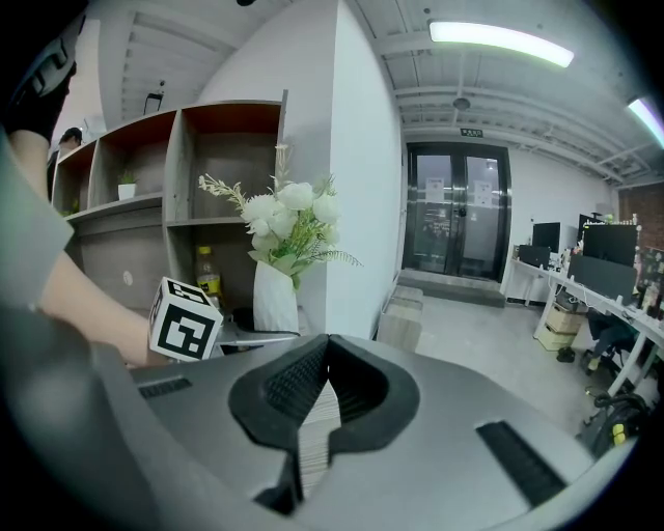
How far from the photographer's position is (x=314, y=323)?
18.72 inches

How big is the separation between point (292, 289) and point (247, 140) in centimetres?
45.4

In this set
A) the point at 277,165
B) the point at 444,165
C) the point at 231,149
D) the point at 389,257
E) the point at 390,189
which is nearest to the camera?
the point at 277,165

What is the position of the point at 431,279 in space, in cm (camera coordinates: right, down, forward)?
(176.3, 34.5, 251.1)

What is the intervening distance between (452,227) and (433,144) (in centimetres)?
156.1

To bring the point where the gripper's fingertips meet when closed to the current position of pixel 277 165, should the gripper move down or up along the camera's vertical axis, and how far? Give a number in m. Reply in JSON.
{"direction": "up", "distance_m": 0.255}

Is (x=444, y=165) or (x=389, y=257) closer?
(x=389, y=257)

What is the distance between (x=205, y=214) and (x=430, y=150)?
11.083ft

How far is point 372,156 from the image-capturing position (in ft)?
2.299

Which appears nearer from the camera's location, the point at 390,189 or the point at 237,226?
the point at 237,226

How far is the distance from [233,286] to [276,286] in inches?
12.52

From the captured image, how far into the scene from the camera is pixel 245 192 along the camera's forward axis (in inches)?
15.64

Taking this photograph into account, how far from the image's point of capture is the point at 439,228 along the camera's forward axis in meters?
2.411

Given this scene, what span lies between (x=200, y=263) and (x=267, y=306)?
11.54 inches

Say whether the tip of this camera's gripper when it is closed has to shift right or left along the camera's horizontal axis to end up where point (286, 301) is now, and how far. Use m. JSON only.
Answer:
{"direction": "left", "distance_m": 0.060}

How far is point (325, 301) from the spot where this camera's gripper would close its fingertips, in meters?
0.356

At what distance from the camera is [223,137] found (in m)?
0.331

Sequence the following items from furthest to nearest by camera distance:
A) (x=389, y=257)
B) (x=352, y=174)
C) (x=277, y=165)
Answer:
(x=389, y=257) > (x=352, y=174) > (x=277, y=165)

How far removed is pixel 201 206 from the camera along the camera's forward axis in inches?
14.22

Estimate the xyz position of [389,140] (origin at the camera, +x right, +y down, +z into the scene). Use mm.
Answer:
(462, -962, 1037)

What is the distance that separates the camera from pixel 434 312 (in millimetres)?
1785

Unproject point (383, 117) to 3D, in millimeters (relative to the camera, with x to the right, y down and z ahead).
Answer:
(369, -1025, 865)

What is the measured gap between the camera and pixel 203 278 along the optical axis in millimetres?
341

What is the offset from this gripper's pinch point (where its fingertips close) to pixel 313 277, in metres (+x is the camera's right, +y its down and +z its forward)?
(-0.046, -0.003, 0.346)

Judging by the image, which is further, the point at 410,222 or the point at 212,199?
the point at 410,222

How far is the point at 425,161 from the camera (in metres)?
2.306

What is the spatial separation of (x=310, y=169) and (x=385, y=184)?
2.446ft
